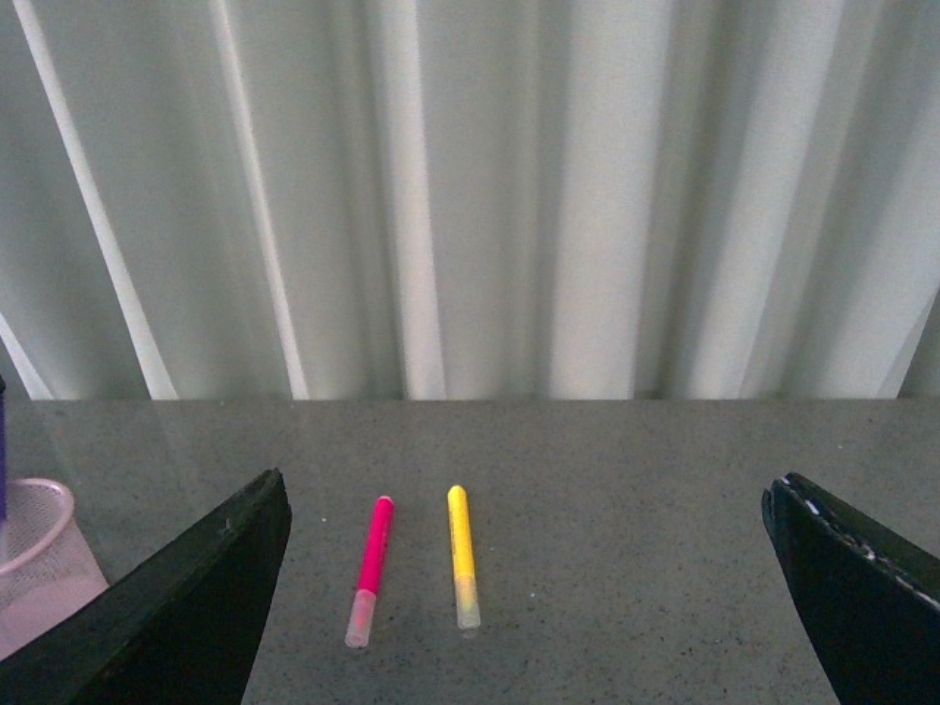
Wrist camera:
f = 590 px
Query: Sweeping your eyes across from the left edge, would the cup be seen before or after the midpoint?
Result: Before.
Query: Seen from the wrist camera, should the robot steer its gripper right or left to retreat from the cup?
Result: Right.
